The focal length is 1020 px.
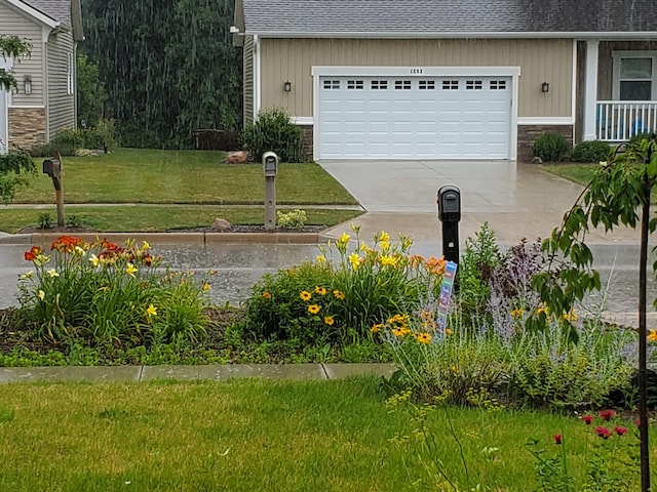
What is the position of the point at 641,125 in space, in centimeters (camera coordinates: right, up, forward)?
(859, 331, 2806)

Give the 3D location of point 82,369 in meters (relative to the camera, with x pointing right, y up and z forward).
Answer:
(-1.69, -0.85, 7.00)

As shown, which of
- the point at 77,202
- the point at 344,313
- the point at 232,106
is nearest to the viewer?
the point at 344,313

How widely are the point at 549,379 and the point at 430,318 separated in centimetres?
96

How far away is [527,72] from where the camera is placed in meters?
27.6

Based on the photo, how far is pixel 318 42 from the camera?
27.0 m

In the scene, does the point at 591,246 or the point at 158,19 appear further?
the point at 158,19

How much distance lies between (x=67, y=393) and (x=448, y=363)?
2.31 meters

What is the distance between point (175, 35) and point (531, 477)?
40.0m

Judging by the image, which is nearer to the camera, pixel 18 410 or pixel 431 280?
pixel 18 410

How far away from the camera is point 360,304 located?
7.85 metres

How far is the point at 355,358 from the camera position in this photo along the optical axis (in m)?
7.30

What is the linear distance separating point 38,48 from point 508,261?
2252cm

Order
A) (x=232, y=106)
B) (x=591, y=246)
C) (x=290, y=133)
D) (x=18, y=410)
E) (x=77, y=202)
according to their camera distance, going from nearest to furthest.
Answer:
(x=18, y=410) → (x=591, y=246) → (x=77, y=202) → (x=290, y=133) → (x=232, y=106)

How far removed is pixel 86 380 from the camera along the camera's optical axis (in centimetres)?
666

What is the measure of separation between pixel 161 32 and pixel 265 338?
1448 inches

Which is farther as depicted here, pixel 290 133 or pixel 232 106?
pixel 232 106

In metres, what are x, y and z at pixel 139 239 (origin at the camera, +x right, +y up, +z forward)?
(-2.67, 0.09, 14.40)

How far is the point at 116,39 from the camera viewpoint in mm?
44594

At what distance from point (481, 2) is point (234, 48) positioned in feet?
52.1

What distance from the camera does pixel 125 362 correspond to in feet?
23.9

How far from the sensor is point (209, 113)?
4262cm

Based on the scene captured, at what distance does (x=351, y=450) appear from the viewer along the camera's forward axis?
5.05 metres
